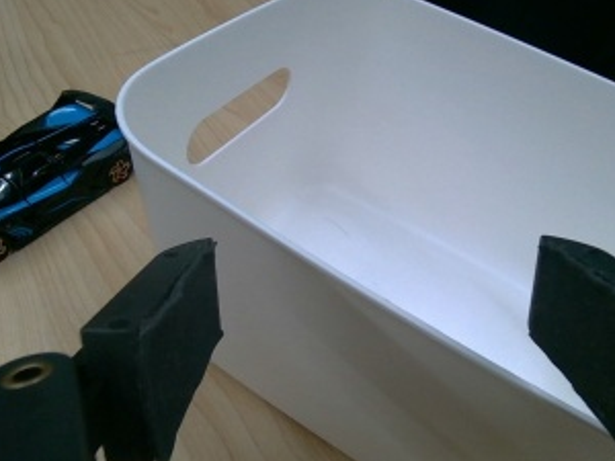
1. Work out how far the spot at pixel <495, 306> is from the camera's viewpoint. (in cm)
It's 29 cm away.
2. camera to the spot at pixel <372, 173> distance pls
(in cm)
33 cm, roughly.
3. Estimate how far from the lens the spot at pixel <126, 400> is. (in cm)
Estimated at 6 cm.
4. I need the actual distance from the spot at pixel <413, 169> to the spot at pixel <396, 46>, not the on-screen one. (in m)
0.08 m or so.
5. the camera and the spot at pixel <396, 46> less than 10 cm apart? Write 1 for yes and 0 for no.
0
